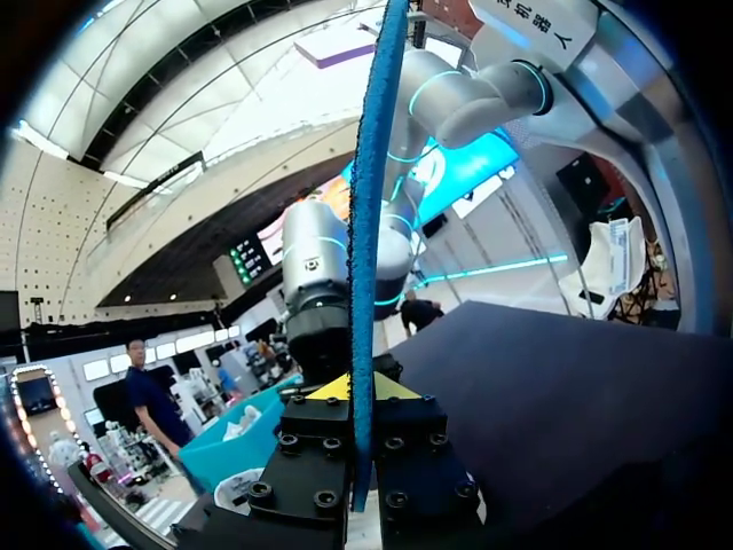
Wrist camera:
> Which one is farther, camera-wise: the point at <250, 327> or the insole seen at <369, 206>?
The point at <250, 327>
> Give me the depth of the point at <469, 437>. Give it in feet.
0.9 feet
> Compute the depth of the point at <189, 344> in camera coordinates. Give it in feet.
16.6 feet
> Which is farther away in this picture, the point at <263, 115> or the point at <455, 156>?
The point at <263, 115>
